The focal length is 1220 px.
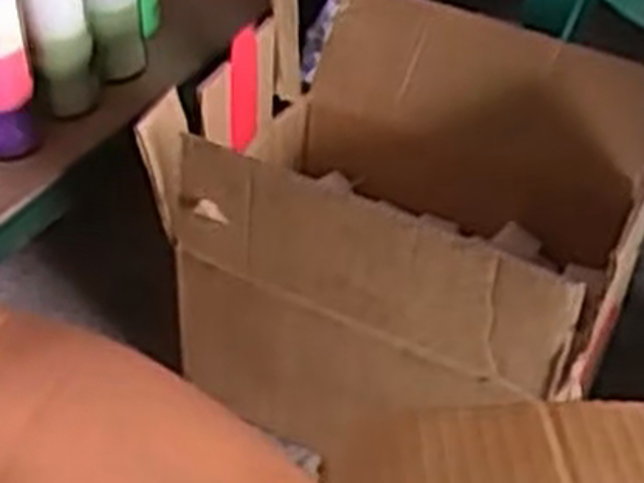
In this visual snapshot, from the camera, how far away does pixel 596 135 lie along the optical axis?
3.884ft

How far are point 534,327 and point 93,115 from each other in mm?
575

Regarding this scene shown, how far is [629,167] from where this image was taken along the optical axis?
3.866 ft

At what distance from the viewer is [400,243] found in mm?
986

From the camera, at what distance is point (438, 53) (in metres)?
1.24

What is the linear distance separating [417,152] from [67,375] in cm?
94.8

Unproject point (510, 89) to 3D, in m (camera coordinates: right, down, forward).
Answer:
(0.187, -0.152, 1.220)

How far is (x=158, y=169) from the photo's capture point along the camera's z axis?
1.07 metres

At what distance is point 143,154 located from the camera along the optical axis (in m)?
1.07

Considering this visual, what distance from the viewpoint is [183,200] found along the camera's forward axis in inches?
42.57

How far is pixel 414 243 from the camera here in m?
0.98

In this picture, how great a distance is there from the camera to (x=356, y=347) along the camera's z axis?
1069mm

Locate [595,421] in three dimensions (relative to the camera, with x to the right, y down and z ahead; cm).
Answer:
(9.8, 6.5, 44.3)

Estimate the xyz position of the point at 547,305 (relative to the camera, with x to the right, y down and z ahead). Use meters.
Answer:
(0.173, 0.049, 0.945)
